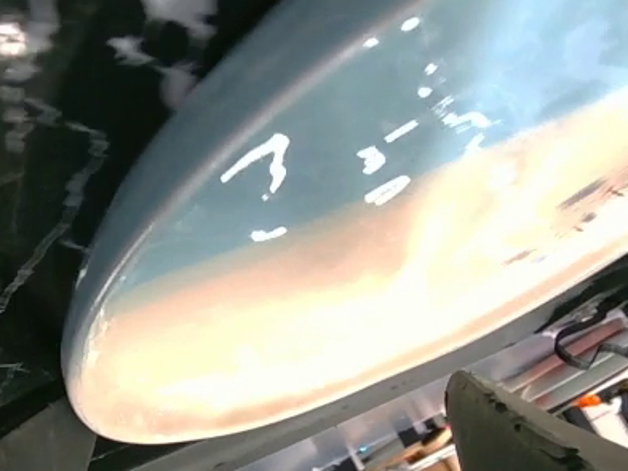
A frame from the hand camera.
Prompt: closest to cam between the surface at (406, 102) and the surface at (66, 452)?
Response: the surface at (406, 102)

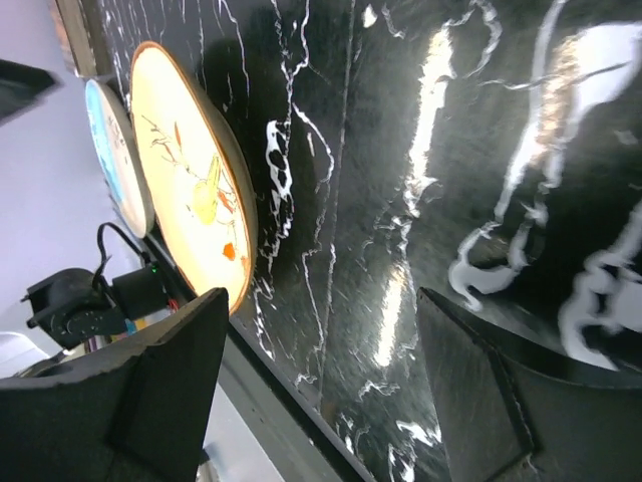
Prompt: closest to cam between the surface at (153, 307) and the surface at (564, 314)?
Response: the surface at (564, 314)

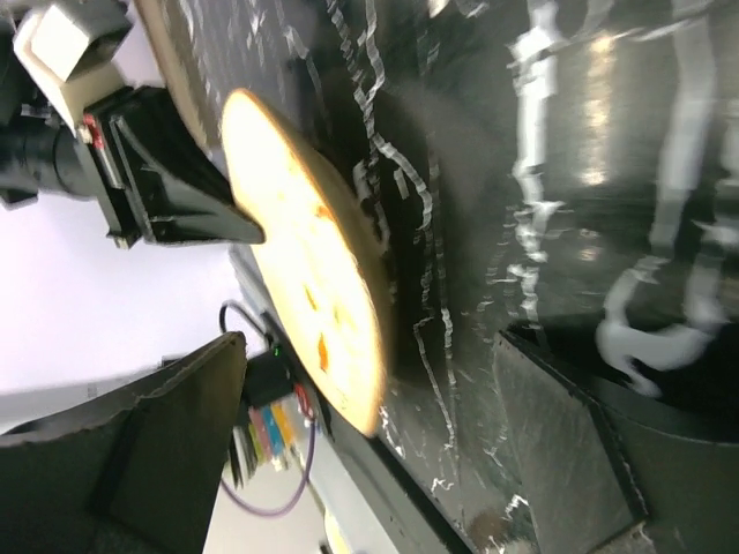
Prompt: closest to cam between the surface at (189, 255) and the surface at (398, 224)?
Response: the surface at (398, 224)

